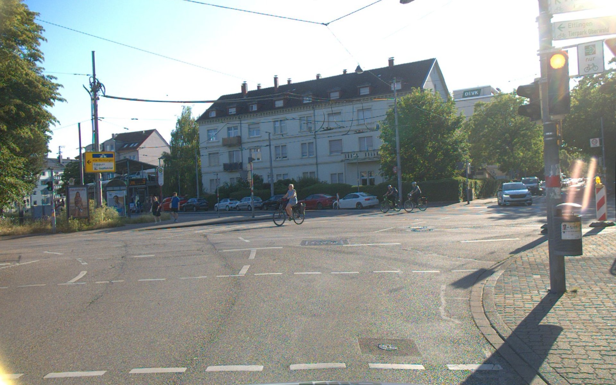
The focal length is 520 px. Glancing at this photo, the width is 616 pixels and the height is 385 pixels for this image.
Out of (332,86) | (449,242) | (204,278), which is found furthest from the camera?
(332,86)

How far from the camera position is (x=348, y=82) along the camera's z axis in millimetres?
74195

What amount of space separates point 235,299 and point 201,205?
59869mm

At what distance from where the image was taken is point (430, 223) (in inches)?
740

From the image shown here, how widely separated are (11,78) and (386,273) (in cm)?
3023

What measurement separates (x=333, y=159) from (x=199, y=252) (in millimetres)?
58199

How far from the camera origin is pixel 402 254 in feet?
36.9

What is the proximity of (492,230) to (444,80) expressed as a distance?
61613mm

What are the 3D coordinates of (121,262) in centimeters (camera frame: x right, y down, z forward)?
(-441, 160, 1190)

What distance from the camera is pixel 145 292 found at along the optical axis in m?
8.16

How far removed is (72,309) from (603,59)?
25.6ft

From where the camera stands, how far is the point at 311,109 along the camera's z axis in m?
72.0

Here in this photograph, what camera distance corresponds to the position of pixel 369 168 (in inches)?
2684

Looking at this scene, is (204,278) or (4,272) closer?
(204,278)

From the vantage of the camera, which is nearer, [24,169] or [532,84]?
[532,84]

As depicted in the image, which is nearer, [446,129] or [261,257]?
[261,257]

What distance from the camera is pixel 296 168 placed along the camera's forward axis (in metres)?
73.4

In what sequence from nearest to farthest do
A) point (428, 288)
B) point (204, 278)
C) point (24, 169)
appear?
point (428, 288)
point (204, 278)
point (24, 169)

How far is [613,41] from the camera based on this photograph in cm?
662

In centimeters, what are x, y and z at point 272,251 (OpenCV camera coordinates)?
(-96, 141, 1243)

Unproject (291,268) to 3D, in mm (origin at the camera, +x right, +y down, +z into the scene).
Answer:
(-398, 1418, 9742)

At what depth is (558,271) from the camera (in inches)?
330

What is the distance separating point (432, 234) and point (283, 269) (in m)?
6.87
